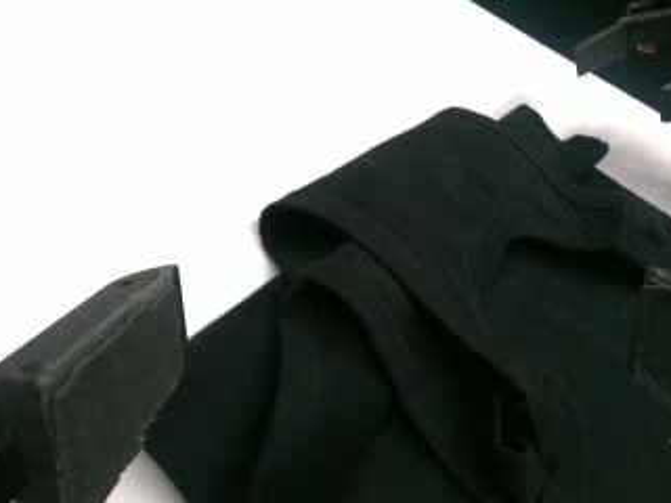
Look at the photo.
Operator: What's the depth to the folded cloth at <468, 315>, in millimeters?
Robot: ~198 millimeters
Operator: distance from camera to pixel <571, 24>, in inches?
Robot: ~22.6 inches
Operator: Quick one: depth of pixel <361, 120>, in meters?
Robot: ~0.320 meters
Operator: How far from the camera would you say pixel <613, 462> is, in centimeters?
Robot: ~19.6 centimeters
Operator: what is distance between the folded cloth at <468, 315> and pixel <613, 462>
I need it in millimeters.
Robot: ~95 millimeters
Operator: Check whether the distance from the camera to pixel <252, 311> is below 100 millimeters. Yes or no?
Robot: no
